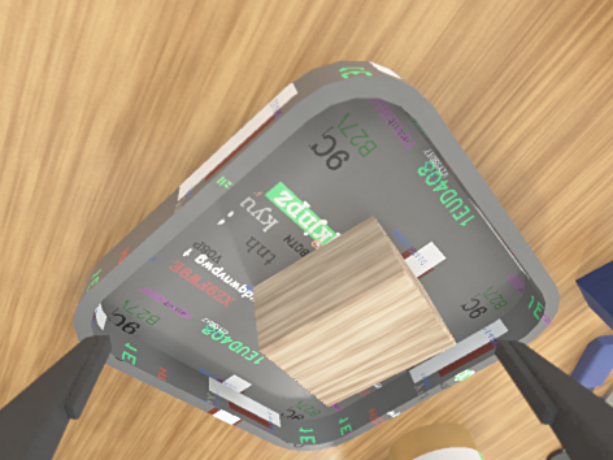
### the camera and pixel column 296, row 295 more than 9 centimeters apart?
yes

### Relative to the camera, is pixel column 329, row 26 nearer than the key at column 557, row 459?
yes

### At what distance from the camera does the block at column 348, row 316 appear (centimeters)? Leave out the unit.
14.0

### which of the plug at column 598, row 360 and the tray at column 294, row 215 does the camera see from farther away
plug

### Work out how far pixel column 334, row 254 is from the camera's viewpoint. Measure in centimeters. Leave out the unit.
15.5

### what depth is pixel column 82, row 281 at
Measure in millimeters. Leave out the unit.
156

